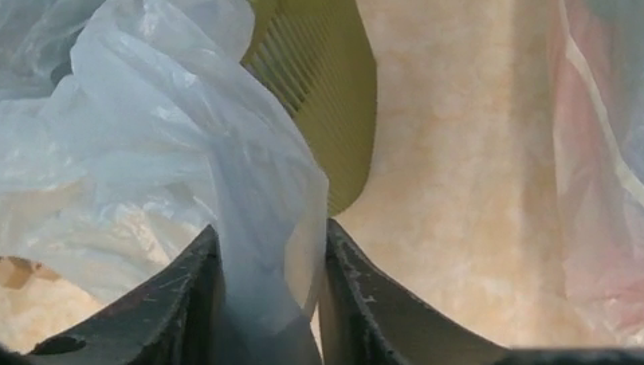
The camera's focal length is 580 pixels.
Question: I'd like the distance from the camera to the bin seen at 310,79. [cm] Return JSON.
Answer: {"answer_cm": 34.5}

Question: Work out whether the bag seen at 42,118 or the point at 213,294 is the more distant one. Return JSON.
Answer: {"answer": "bag seen at 42,118"}

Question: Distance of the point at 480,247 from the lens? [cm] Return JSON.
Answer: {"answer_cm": 48.2}

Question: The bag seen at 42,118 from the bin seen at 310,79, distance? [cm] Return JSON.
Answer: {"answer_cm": 16.8}

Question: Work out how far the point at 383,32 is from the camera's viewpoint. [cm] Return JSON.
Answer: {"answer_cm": 56.4}

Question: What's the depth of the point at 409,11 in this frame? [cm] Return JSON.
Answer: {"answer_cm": 56.2}

